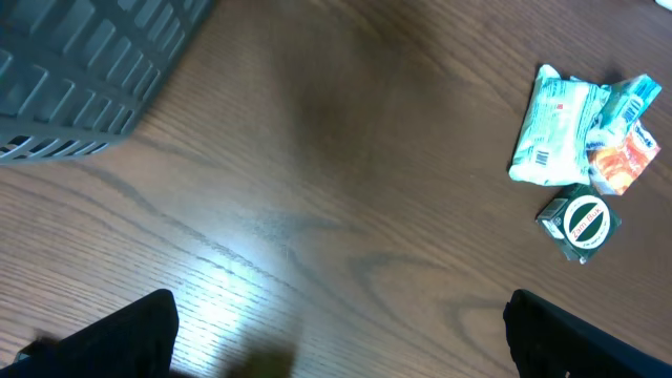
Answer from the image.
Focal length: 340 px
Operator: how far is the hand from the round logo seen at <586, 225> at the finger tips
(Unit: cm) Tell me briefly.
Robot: About 36.7 cm from the round logo seen at <586, 225>.
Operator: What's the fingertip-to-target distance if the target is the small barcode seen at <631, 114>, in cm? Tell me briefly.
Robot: Roughly 38.7 cm.
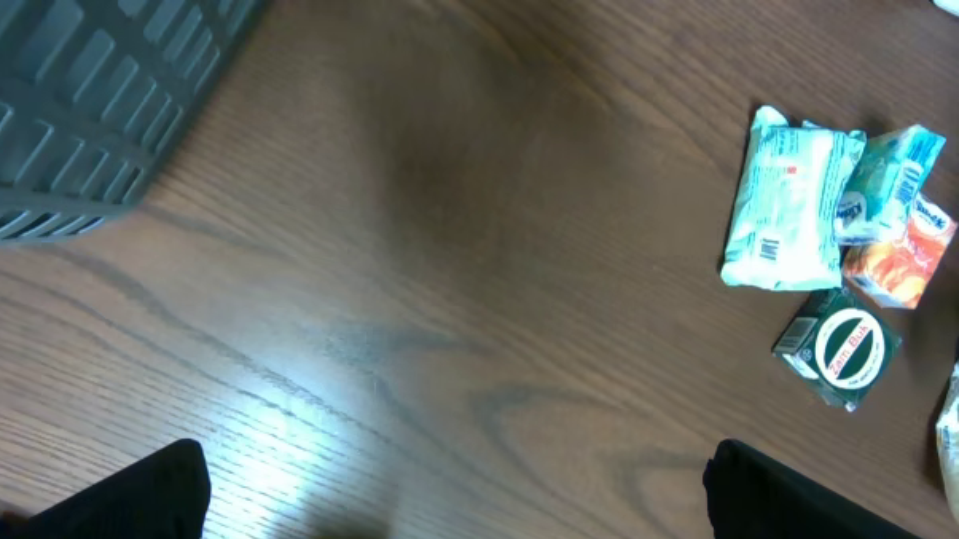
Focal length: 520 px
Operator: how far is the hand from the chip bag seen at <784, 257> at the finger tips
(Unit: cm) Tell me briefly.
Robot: About 33.8 cm from the chip bag seen at <784, 257>.
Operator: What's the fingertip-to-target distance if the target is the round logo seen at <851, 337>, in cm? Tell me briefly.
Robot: Roughly 38.2 cm.
